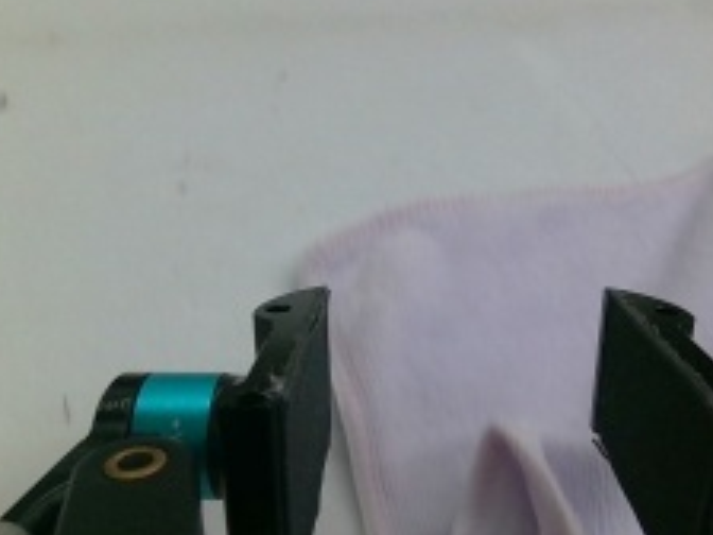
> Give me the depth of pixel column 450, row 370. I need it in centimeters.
17.1 cm
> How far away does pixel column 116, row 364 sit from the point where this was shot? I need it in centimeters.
15.6 cm
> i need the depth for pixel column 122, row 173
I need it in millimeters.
194 mm
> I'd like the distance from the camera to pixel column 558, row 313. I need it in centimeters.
19.0 cm
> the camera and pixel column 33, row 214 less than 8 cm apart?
No
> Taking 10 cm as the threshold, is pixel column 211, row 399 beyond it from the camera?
No
